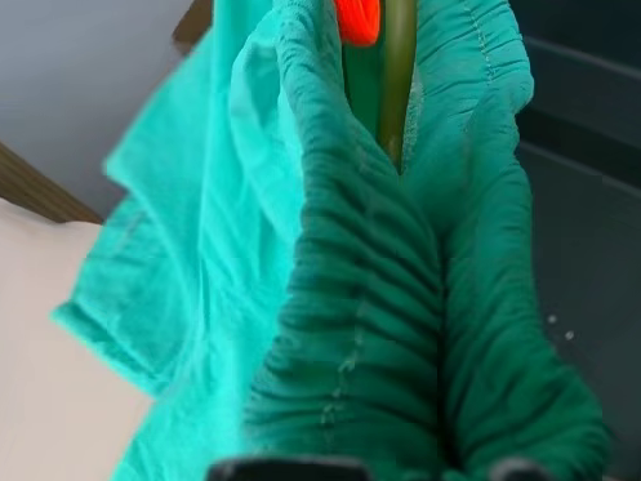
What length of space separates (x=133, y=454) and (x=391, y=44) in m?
0.238

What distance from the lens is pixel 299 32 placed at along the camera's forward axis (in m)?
0.113

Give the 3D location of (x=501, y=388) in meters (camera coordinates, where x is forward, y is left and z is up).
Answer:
(0.083, -0.030, -0.024)

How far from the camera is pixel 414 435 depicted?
0.086m

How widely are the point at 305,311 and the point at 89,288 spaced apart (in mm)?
204

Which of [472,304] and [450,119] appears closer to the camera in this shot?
[472,304]

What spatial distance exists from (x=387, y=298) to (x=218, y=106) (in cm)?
13.9

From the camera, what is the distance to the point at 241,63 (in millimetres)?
165

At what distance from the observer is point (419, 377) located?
9.0cm

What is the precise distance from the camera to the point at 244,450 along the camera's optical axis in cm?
8.4

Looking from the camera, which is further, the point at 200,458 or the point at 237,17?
the point at 200,458

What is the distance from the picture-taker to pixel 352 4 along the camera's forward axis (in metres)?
0.125

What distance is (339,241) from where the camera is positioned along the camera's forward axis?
0.091m

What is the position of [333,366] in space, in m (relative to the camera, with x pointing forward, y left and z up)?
(0.085, -0.002, -0.021)

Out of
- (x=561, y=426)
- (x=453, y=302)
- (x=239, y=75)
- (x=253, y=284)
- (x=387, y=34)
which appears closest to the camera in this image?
(x=561, y=426)

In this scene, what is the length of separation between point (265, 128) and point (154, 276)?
0.123 meters

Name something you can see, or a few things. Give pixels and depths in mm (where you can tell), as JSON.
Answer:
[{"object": "bunched cloth", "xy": [368, 316], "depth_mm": 89}, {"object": "olive wire", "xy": [394, 44]}]

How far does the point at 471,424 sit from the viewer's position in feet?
0.275
